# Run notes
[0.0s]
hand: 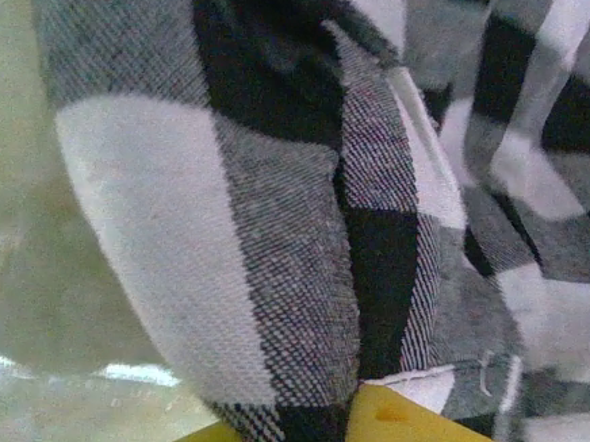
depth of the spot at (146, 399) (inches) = 7.8
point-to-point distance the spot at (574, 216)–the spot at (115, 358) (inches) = 7.4
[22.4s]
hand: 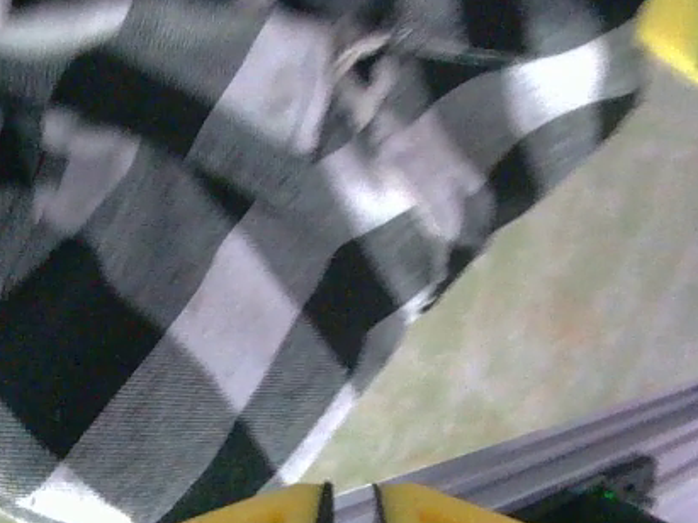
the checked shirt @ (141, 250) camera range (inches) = 6.5
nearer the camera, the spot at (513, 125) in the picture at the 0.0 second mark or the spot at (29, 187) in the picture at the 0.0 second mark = spot at (29, 187) in the picture at the 0.0 second mark
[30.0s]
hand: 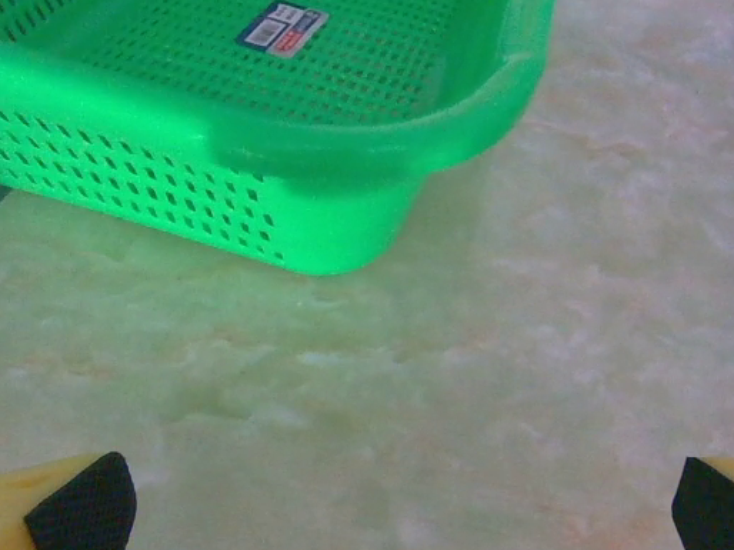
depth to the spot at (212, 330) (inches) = 8.2
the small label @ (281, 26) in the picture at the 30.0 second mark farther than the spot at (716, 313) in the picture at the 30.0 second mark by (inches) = 3.6
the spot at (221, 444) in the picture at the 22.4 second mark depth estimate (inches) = 7.1
